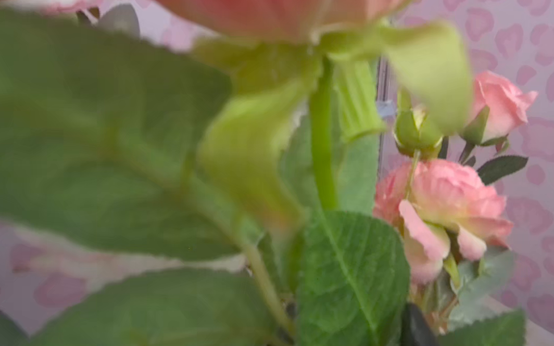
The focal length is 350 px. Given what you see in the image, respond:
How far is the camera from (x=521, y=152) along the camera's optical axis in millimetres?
590

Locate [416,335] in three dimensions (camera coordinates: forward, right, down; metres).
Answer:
(0.078, 0.032, 0.034)

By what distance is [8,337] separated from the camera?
17.7 cm

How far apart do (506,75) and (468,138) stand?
0.437 m

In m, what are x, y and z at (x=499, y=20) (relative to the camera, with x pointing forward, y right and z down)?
(0.559, 0.416, -0.267)

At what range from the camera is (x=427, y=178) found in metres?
0.161

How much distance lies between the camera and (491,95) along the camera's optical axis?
0.816 feet

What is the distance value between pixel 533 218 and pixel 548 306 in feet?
0.546

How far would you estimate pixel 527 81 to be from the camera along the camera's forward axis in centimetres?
54.9

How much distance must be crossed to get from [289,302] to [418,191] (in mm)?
109

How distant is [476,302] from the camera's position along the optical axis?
162mm

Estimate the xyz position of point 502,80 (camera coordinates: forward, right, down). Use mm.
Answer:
(245, 181, -69)

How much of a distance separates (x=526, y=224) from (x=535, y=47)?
0.322m

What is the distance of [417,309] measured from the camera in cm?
8.7

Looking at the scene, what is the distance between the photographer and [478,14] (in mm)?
589

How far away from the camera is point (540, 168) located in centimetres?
57.1
